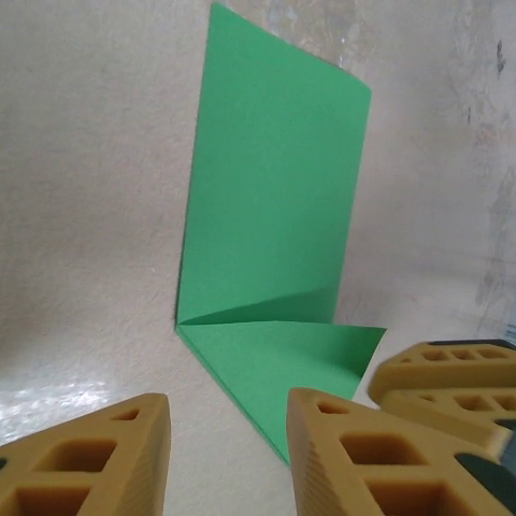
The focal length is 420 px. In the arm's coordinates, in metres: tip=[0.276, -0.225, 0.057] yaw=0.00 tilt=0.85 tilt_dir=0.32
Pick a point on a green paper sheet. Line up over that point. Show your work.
Green paper sheet: pixel (282, 120)
Going straight down, the gripper lands at: (119, 351)
Gap right in the image ~ 0.071 m
Gap up in the image ~ 0.069 m
Image right, in the arm's axes = (cos(yaw), sin(yaw)) = (cos(0.00), sin(0.00)) = (1.000, 0.000)
Image up, in the arm's axes = (-sin(yaw), cos(yaw)) = (0.000, 1.000)
Move = gap right * image right + gap up * image up = 0.071 * (1.000, 0.000) + 0.069 * (0.000, 1.000) = (0.071, 0.069) m
Target = tip + move = (0.276, -0.225) + (0.071, 0.069) = (0.347, -0.156) m
Distance to move = sqrt(0.071**2 + 0.069**2) = 0.099 m
Lined up before moving (within 0.02 m)? 0.099 >= 0.02, so no
